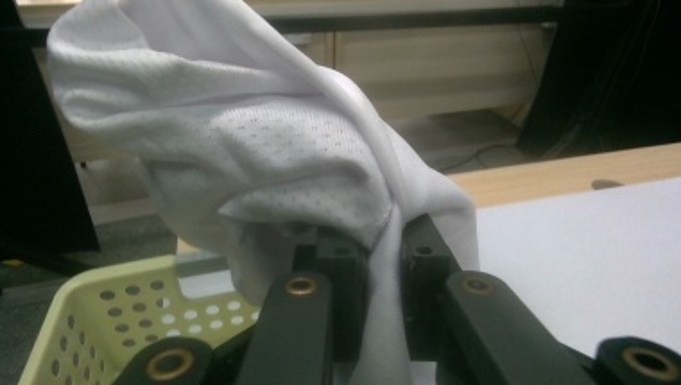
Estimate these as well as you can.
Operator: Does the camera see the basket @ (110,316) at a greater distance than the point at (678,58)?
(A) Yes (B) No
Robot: B
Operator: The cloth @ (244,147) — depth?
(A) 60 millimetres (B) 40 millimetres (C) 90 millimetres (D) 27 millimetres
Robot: C
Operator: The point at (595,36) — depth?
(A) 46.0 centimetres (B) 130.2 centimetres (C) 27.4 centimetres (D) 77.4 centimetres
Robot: B
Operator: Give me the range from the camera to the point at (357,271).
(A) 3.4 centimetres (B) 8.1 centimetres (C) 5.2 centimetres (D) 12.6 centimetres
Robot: B
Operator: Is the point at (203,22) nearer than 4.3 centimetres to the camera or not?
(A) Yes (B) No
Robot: B
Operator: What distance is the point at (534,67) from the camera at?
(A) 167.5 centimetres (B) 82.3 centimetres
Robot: A
